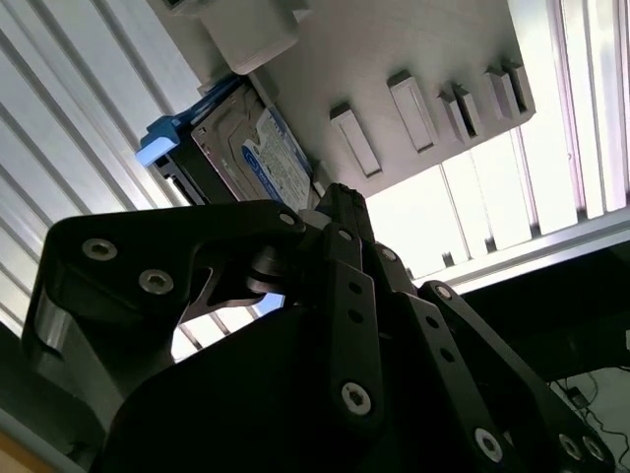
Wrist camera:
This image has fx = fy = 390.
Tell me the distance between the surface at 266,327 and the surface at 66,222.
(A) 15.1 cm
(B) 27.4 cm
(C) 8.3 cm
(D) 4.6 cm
D
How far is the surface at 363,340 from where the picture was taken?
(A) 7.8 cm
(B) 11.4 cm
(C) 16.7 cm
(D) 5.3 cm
A
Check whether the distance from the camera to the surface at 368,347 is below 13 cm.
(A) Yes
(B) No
A
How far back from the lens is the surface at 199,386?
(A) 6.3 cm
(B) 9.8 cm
A
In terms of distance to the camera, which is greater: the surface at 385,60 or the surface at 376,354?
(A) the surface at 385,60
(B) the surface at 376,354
A
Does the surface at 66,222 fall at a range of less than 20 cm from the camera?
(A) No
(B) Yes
B
